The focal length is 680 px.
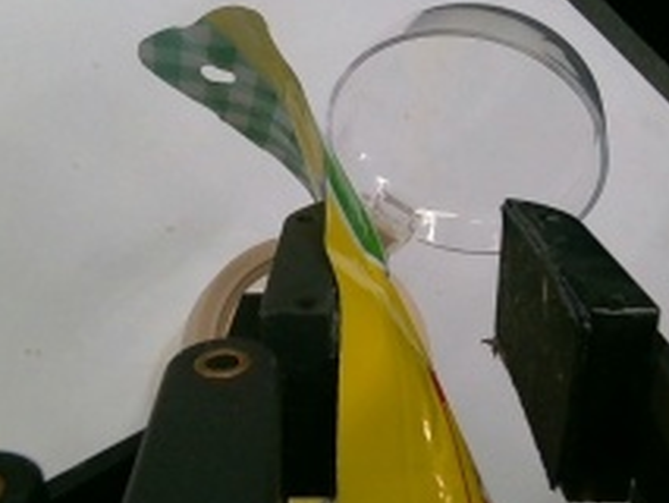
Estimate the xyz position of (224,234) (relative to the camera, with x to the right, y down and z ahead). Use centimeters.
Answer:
(-5.0, -0.8, 31.4)

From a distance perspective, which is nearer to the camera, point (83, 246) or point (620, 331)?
point (620, 331)

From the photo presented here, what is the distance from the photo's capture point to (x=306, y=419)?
0.08 meters

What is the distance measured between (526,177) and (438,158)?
0.03 m

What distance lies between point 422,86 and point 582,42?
310mm

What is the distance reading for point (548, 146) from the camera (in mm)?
183

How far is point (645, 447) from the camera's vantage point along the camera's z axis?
79mm

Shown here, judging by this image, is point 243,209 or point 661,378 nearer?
point 661,378

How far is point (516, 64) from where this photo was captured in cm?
16.9

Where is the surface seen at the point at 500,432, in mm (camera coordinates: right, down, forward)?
(82, 88, 331)

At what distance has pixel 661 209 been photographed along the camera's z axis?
1.371 ft

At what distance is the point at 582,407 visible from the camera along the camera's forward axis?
0.08 meters

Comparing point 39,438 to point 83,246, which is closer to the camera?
point 39,438

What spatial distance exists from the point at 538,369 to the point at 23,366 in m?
0.23

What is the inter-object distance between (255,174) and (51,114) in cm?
9.3

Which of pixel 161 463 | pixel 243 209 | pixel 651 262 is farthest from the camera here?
pixel 651 262

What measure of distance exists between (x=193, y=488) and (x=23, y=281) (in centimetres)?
24.5

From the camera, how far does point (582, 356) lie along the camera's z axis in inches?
3.08

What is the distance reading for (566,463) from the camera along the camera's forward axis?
0.08m

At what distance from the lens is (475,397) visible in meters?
0.33

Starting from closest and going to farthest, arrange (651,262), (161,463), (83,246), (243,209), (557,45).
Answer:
(161,463)
(557,45)
(83,246)
(243,209)
(651,262)

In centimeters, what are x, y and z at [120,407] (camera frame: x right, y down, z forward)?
(-8.4, 6.2, 27.4)

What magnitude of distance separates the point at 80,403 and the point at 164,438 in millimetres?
225
